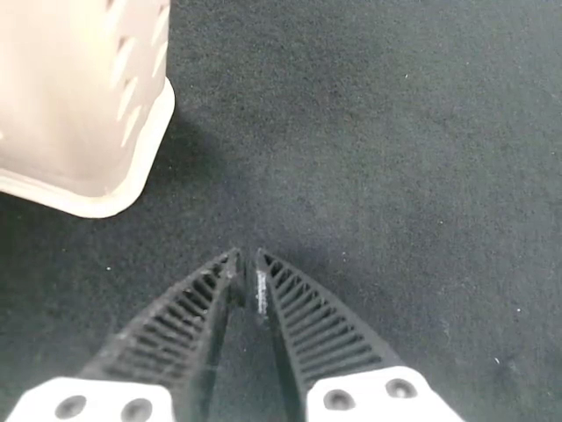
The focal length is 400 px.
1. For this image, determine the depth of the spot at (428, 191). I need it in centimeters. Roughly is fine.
20 centimeters
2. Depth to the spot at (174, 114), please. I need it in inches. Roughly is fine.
7 inches
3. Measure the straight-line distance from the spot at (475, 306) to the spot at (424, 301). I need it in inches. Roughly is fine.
1 inch
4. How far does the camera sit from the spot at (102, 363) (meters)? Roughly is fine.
0.08 meters
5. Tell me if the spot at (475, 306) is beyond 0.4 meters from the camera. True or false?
false
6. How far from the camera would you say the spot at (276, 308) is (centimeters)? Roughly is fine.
10 centimeters
